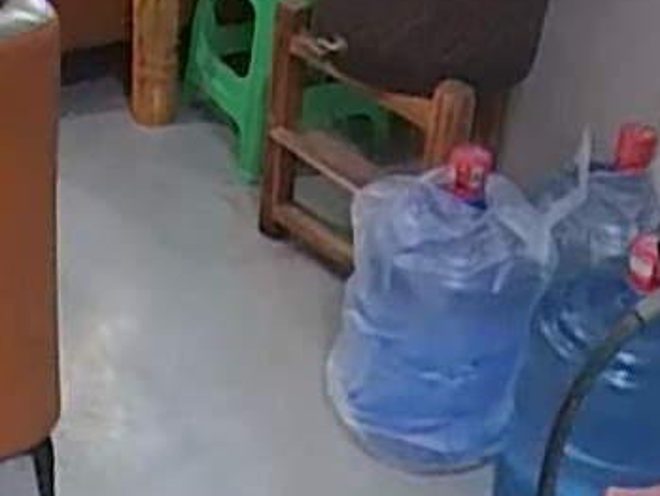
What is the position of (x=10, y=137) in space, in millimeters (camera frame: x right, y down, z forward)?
(-341, -118, 1304)

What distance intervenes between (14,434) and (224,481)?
336mm

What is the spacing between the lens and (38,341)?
1560 mm

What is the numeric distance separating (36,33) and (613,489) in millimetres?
953

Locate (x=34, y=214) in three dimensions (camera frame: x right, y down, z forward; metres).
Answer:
(-0.337, -0.038, 1.402)

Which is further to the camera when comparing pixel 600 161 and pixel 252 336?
pixel 252 336

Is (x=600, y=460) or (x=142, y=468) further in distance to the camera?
(x=142, y=468)

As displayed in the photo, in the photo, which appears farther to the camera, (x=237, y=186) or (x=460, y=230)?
(x=237, y=186)

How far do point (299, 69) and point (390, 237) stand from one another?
516mm

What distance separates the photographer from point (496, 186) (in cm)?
176.0

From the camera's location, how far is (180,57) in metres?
2.594

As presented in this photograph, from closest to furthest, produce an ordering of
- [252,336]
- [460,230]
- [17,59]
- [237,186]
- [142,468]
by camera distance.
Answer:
1. [17,59]
2. [460,230]
3. [142,468]
4. [252,336]
5. [237,186]

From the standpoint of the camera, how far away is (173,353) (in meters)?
2.082

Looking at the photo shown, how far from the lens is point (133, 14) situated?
2.554 m

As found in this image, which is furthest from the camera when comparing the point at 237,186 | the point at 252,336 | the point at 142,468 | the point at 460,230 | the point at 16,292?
the point at 237,186

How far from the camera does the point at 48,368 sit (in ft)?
5.185

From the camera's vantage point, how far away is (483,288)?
5.599ft

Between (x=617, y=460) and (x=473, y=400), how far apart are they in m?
0.240

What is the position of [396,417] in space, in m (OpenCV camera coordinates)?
(0.098, 0.250, 1.845)

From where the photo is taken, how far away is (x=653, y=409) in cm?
157.9

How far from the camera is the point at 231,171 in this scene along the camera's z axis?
2.480 meters

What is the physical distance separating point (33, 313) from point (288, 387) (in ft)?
1.839

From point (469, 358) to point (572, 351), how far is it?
0.469 ft
